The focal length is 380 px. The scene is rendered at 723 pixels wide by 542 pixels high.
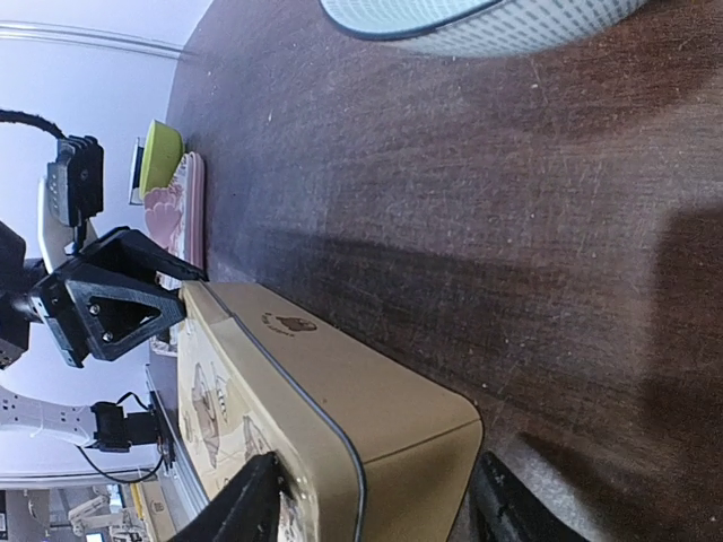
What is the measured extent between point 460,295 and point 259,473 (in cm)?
8.0

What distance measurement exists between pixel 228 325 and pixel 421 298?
0.263ft

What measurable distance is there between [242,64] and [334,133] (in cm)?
20.5

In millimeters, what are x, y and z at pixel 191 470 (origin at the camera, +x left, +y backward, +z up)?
(243, -442, -279)

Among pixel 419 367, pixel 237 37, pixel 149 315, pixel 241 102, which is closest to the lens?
pixel 419 367

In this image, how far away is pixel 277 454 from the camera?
0.089m

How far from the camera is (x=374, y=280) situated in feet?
0.509

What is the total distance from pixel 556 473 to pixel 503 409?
26 millimetres

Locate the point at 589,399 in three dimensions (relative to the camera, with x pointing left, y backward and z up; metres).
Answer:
(-0.059, -0.086, -0.035)

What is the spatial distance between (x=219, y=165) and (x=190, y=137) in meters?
0.174

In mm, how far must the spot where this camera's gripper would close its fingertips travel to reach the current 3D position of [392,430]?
13

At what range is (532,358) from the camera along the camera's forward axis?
100 millimetres

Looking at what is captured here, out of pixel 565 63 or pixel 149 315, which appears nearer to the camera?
pixel 565 63

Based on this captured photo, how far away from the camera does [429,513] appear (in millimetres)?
99

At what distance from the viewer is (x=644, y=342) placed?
0.248 feet

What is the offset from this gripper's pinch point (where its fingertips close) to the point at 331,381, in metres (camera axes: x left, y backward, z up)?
(0.013, -0.025, 0.019)

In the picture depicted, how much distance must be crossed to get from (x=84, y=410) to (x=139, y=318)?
461mm

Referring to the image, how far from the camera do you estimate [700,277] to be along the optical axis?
65mm

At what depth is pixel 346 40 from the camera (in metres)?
0.178

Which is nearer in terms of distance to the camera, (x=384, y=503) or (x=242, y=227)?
(x=384, y=503)

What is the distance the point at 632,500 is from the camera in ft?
0.233

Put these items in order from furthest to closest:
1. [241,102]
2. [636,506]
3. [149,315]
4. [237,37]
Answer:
[237,37] → [241,102] → [149,315] → [636,506]

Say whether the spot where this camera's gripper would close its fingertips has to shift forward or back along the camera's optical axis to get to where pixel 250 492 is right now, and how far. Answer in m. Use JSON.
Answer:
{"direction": "back", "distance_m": 0.020}

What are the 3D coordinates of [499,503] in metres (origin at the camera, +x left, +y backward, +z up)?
(-0.028, -0.068, -0.050)

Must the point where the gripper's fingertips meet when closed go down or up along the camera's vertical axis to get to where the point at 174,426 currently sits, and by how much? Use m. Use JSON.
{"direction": "down", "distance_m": 0.192}

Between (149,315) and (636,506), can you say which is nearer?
(636,506)

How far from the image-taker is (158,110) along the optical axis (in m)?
0.730
